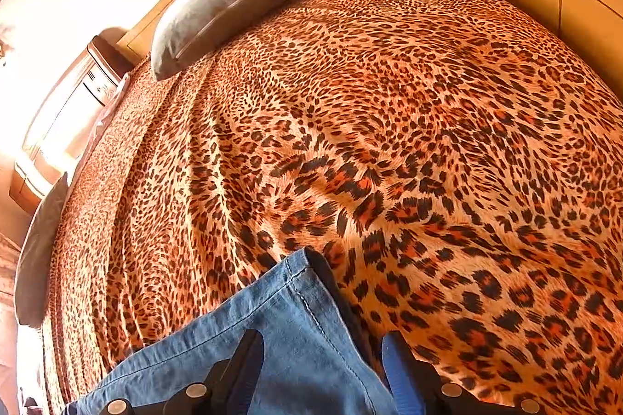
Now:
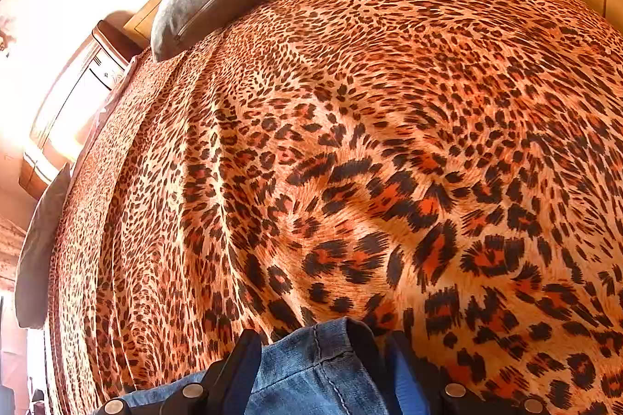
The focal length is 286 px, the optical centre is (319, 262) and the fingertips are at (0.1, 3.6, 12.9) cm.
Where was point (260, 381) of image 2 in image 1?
[250, 307]
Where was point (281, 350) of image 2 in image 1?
[265, 280]
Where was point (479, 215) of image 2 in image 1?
[399, 185]
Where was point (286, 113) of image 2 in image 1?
[269, 127]
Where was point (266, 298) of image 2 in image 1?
[255, 252]
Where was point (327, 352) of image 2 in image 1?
[294, 270]
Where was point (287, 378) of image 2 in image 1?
[269, 298]
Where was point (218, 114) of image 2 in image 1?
[216, 128]
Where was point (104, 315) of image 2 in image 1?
[113, 295]
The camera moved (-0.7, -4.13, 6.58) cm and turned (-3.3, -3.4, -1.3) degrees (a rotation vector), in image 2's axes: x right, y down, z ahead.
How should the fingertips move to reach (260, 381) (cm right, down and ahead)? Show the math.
Match in image 1: (250, 307)
Lens distortion: too large to triangulate
Estimated depth ≈ 13.2 cm
Right of the camera ≈ -3.0 cm
Down from the camera ≈ 6.0 cm
Offset = (right, down, depth) − fingertips = (-3.0, 6.0, 13.2) − (0.1, 3.6, 12.9) = (-3.1, 2.4, 0.3) cm
Would closing now pinch that exact spot? no
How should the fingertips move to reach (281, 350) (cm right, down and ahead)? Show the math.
Match in image 1: (265, 280)
Lens distortion: small
Corrected for the turn = (265, 280) rotated by (3.3, 3.4, 1.3) degrees = (282, 262)
Parallax in y = 262 − 350 = -88 px
Pixels from centre = 262 − 262 = 0 px
Depth = (focal length × move down − pixels from centre × move ahead) ÷ parallax = (286 × (-4.13) − 0 × 6.58) ÷ (-88) = (-1181.18 − 0) ÷ (-88) = -1181.18 ÷ (-88) = 13.4 cm
Right of the camera ≈ -1.9 cm
Down from the camera ≈ 4.3 cm
Offset = (right, down, depth) − fingertips = (-1.9, 4.3, 13.4) − (0.1, 3.6, 12.9) = (-2.0, 0.7, 0.5) cm
Would closing now pinch that exact spot? maybe
